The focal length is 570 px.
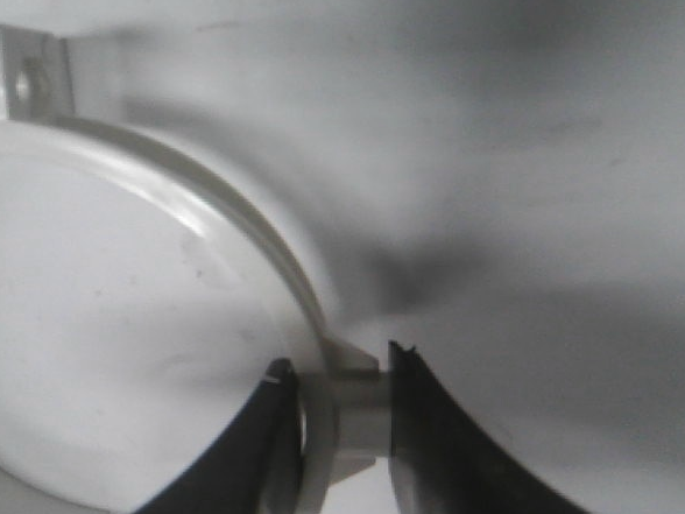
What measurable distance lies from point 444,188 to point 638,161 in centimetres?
4.3

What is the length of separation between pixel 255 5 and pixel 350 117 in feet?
0.10

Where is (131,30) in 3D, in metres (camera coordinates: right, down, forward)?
(-0.048, -0.051, 0.129)

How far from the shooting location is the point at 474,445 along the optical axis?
0.264 feet

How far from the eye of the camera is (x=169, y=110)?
0.439 feet

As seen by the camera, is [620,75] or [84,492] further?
[84,492]

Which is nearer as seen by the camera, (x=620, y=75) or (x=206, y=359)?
(x=620, y=75)

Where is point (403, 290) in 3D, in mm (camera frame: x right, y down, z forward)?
(15, 8, 144)

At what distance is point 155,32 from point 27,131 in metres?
0.04

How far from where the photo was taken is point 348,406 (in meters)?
0.11

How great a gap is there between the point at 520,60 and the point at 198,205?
7.7cm

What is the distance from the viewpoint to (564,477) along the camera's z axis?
0.515 feet

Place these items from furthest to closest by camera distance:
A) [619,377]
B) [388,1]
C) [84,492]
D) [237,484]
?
1. [84,492]
2. [619,377]
3. [388,1]
4. [237,484]

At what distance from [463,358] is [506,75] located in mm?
70

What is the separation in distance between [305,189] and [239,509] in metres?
0.08

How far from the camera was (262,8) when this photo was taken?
12.6cm

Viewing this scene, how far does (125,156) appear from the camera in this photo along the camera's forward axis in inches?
3.87

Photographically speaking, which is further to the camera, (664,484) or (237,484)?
(664,484)

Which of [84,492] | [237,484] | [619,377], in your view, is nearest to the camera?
[237,484]

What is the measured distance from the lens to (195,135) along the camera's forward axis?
13.5 cm

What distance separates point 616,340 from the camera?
0.472ft

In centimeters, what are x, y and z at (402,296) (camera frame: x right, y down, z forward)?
(1.5, 1.0, 14.4)

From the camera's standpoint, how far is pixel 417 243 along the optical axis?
5.51 inches
